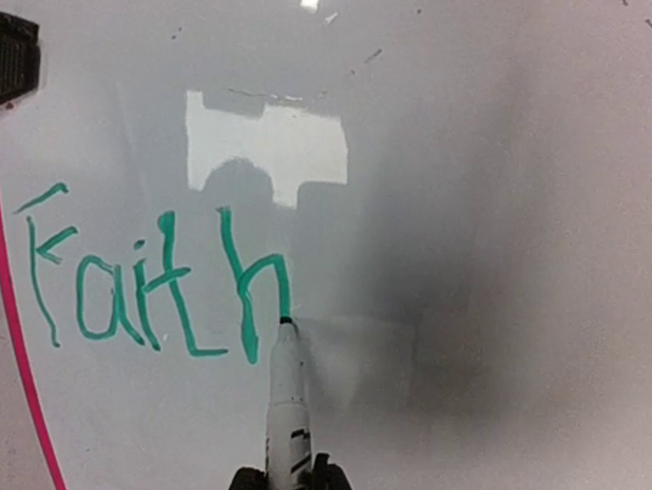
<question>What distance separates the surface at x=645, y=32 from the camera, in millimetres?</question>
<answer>I'd say 102 mm.</answer>
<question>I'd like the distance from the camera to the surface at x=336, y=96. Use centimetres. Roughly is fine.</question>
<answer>Looks like 12 cm.</answer>
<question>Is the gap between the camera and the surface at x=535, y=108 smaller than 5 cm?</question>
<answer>No.</answer>
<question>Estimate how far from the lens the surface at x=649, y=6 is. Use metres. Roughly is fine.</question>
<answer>I'd estimate 0.10 m.</answer>
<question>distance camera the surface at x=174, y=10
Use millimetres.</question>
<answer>112 mm or so.</answer>
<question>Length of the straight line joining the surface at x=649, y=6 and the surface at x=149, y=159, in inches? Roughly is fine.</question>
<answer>approx 6 in</answer>
